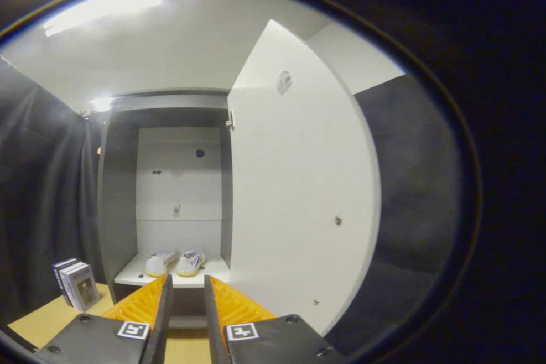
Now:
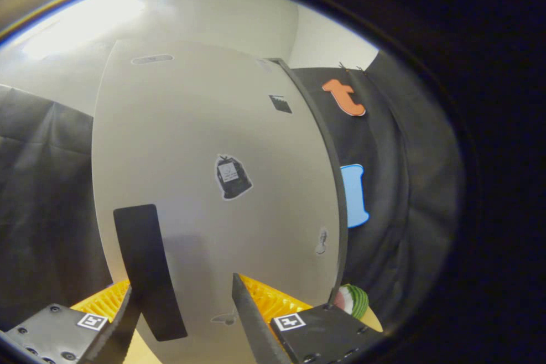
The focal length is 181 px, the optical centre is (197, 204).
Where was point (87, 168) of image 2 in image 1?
[47, 151]
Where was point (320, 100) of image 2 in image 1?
hidden
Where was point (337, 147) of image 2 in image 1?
hidden
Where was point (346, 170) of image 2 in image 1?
hidden
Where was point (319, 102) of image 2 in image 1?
hidden
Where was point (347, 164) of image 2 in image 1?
hidden
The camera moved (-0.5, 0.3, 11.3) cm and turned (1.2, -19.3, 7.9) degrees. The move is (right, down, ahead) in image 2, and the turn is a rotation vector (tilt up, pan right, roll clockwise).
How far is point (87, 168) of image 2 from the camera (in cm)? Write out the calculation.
Match in image 1: (47, 151)
Lens distortion: too large to triangulate
Depth by eye ≈ 79.4 cm
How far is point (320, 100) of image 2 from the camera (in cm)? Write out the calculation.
Match in image 1: hidden, so can't triangulate
Depth by eye ≈ 52.8 cm
